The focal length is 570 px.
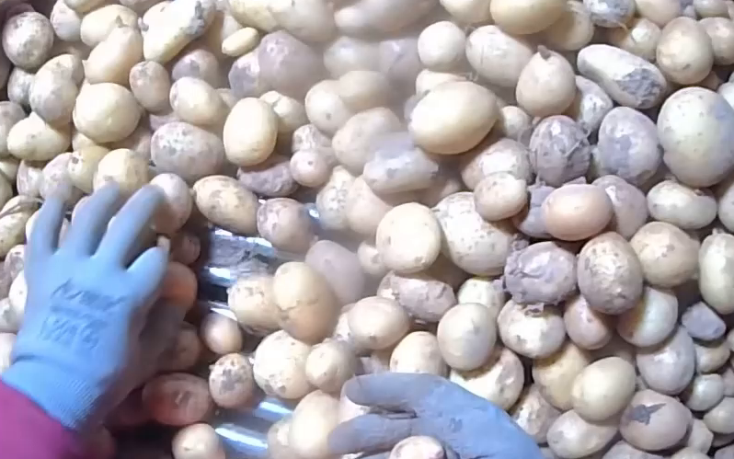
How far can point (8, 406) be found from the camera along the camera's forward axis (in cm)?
24.4

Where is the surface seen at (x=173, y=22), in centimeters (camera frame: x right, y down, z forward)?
(-14.7, -16.9, 40.8)

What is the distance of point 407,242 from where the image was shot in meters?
0.337

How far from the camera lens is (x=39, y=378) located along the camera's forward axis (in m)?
0.278

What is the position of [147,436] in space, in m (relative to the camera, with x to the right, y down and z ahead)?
(-0.174, 0.156, 0.400)

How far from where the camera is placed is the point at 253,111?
402 millimetres

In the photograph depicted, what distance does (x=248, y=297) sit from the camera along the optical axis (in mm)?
398

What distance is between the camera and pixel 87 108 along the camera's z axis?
0.384 m

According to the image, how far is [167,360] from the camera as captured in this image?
1.225 feet

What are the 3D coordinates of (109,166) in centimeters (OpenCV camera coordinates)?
(-18.4, -5.3, 38.2)

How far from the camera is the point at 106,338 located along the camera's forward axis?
299mm

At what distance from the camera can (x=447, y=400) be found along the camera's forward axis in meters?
0.297
